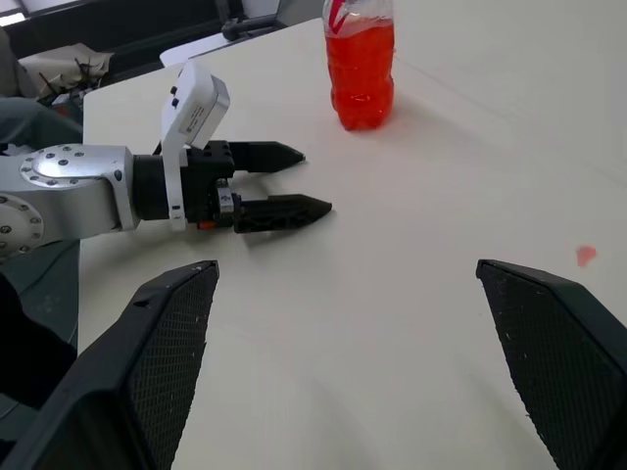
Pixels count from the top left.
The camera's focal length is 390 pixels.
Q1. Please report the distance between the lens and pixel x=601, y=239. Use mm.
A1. Close to 252 millimetres.

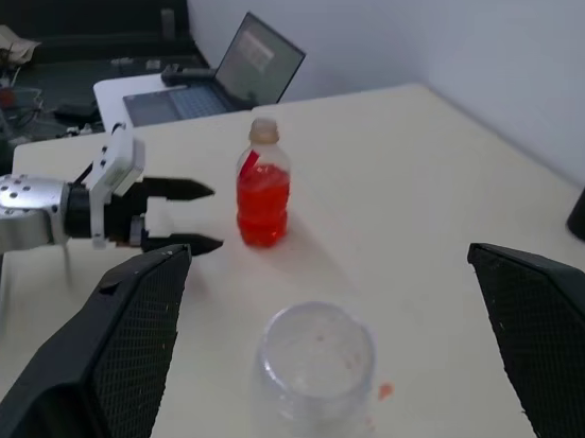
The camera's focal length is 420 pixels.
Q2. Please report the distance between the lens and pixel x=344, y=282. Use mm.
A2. Close to 475 millimetres.

